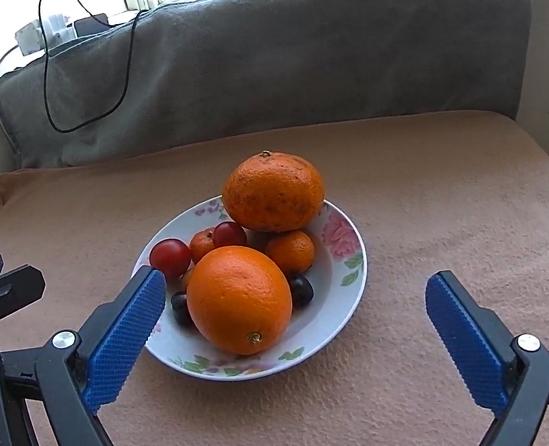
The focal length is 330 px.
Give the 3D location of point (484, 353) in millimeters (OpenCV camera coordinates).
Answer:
(52, 35, 67)

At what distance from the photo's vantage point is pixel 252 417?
0.584 feet

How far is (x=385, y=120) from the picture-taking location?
377 millimetres

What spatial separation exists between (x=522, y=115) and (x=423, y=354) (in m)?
0.380

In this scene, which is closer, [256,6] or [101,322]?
[101,322]

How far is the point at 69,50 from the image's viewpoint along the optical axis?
1.078 feet

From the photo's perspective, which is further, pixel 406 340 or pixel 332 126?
pixel 332 126

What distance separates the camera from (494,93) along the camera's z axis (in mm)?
331

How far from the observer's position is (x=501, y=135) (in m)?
0.317

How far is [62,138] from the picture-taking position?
44.8 centimetres

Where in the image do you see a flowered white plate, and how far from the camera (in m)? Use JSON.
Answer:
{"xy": [356, 269], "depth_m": 0.216}

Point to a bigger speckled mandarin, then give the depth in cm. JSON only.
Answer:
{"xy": [271, 191], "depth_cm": 21.6}

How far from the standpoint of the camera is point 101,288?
28.8 cm

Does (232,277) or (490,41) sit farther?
(490,41)

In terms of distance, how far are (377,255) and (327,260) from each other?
41 millimetres

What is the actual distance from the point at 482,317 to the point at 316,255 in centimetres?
17.8

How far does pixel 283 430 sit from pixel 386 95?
35.9 centimetres

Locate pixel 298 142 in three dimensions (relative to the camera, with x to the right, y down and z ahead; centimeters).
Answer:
(2.9, -9.5, 38.4)

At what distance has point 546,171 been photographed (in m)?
0.260
